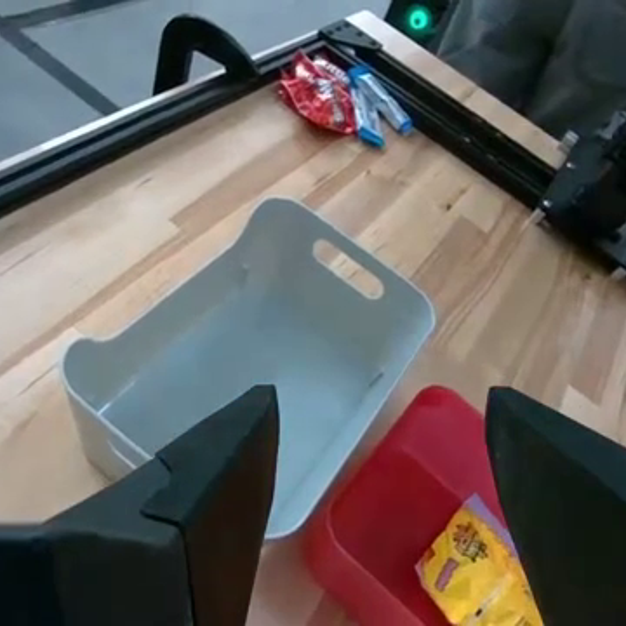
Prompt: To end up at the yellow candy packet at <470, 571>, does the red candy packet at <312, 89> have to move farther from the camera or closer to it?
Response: closer

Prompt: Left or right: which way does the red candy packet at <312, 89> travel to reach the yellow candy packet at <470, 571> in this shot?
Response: right

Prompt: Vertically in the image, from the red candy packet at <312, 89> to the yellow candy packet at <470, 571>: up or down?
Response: down

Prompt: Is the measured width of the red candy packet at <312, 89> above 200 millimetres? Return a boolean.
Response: False

